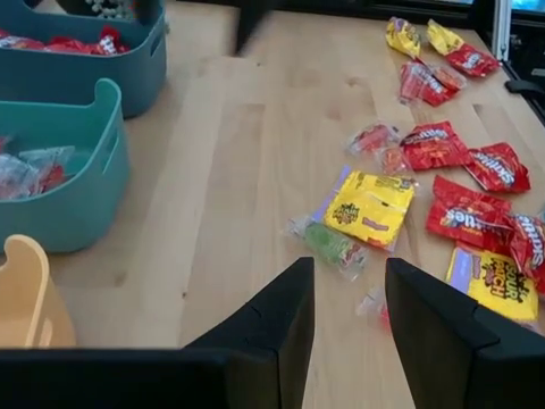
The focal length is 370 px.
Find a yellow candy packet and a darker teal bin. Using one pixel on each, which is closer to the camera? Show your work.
Yellow candy packet: at (362, 210), depth ≈ 33.7 cm
Darker teal bin: at (65, 216), depth ≈ 25.0 cm
Depths: 25.0 < 33.7
Answer: darker teal bin
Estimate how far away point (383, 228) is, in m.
0.328
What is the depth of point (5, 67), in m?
0.336
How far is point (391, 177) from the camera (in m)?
0.372
